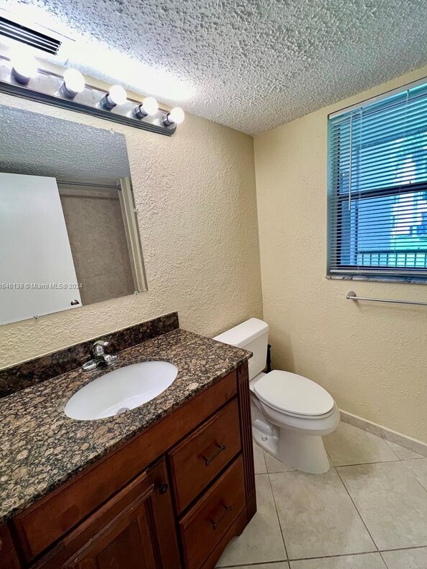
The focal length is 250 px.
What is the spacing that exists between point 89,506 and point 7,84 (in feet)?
4.43

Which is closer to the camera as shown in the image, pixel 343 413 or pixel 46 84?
pixel 46 84

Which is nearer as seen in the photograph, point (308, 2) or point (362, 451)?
point (308, 2)

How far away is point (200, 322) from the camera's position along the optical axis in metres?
1.58

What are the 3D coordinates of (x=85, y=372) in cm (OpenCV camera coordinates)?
(-54, 37, 105)

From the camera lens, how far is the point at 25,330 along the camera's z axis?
3.19ft

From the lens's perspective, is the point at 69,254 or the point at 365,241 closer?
the point at 69,254

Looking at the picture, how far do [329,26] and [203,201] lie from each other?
0.90 metres

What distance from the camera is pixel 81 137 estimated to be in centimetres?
107

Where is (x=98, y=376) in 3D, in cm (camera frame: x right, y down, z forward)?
(-47, 37, 102)

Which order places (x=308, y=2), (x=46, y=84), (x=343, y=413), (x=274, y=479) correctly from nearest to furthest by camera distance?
(x=308, y=2) < (x=46, y=84) < (x=274, y=479) < (x=343, y=413)

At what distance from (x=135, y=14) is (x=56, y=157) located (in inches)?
22.0

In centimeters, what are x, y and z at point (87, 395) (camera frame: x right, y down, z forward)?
(-49, 43, 97)

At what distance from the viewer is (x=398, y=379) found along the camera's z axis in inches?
58.0

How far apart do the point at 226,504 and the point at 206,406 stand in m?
0.49

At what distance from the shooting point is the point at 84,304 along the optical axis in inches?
43.5

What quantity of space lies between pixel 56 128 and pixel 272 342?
1889mm

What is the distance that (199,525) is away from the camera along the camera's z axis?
0.92 m

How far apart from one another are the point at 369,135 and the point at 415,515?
6.43 feet

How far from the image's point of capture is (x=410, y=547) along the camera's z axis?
1049mm

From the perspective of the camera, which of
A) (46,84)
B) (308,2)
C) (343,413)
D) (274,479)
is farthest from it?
(343,413)

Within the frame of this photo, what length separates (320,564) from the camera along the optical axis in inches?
40.4

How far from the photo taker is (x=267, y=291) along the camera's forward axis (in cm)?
199
